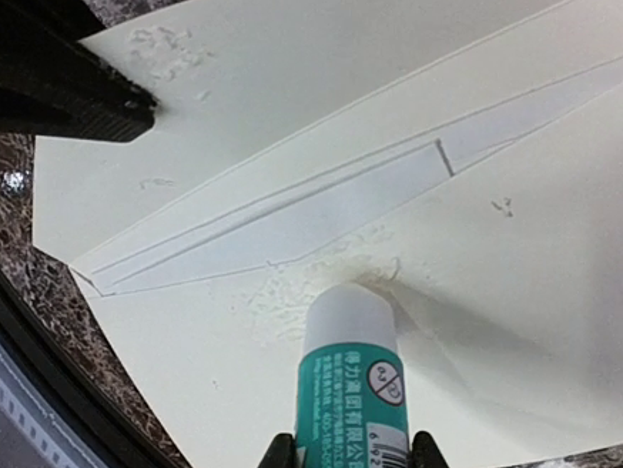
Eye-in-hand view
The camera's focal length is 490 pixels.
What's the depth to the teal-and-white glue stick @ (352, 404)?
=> Approximately 3.4 inches
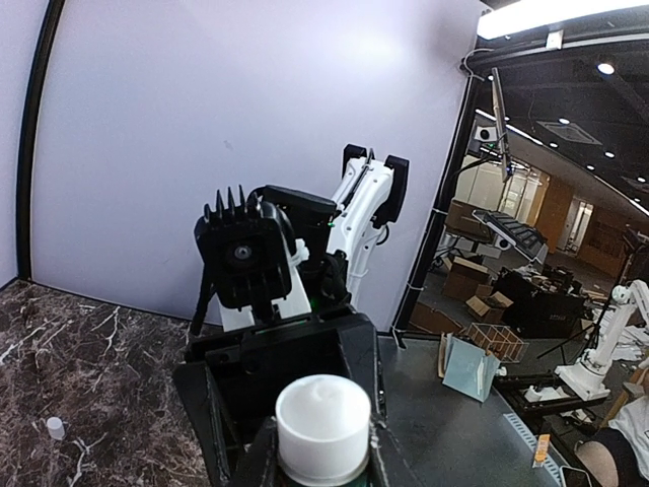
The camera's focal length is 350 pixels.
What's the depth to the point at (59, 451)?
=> Approximately 12.6 inches
